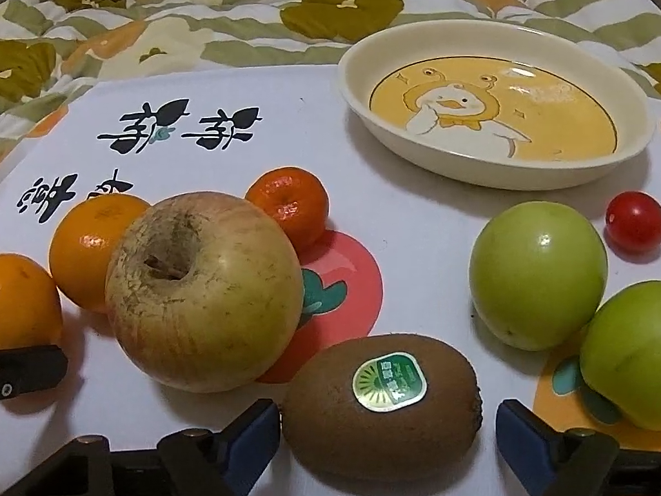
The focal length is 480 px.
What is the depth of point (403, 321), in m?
0.197
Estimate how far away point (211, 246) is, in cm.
14.2
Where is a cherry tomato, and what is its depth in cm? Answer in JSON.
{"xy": [636, 222], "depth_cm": 20.5}
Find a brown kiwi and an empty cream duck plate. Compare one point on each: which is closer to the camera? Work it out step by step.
Brown kiwi: pixel (381, 407), depth ≈ 12.2 cm
Empty cream duck plate: pixel (497, 101), depth ≈ 29.4 cm
Depths: 12.2 < 29.4
Answer: brown kiwi
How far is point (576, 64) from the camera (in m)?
0.304
